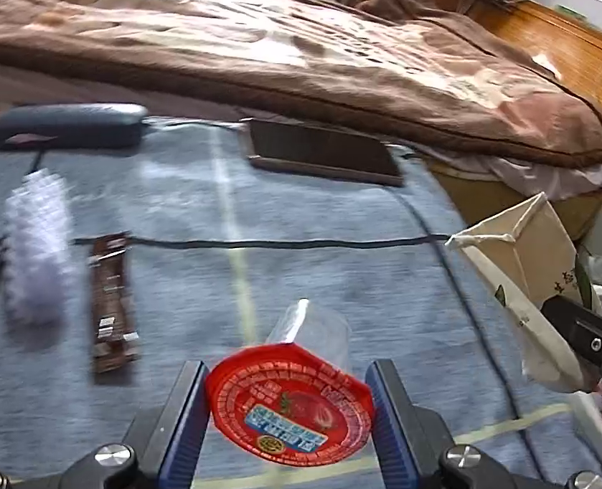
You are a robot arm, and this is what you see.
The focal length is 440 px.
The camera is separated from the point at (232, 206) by 32.5 centimetres.
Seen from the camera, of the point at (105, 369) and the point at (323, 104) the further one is the point at (323, 104).
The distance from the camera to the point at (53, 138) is 32.4 centimetres.
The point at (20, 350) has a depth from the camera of 18.9 centimetres.
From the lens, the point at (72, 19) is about 83.4 centimetres away.
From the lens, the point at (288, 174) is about 38.5 centimetres away.
